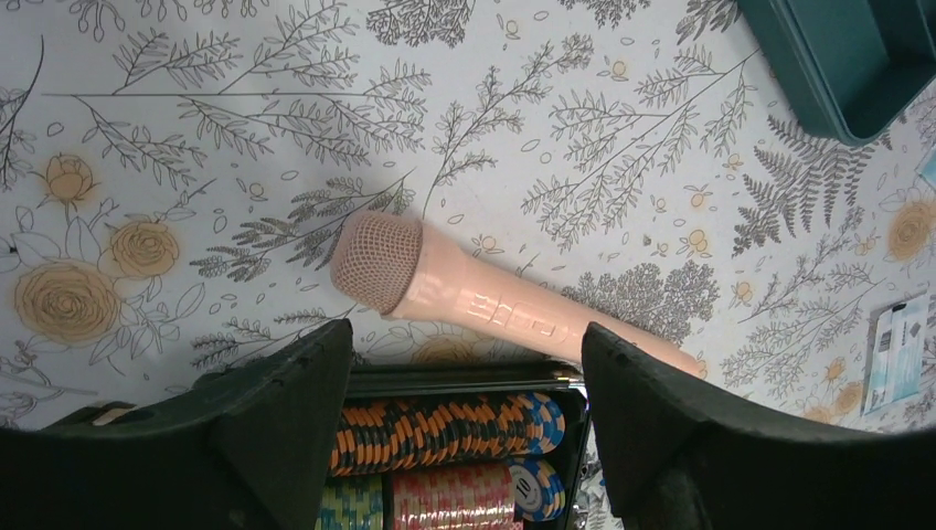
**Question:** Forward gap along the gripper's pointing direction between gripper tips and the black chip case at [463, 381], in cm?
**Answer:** Close to 3.2 cm.

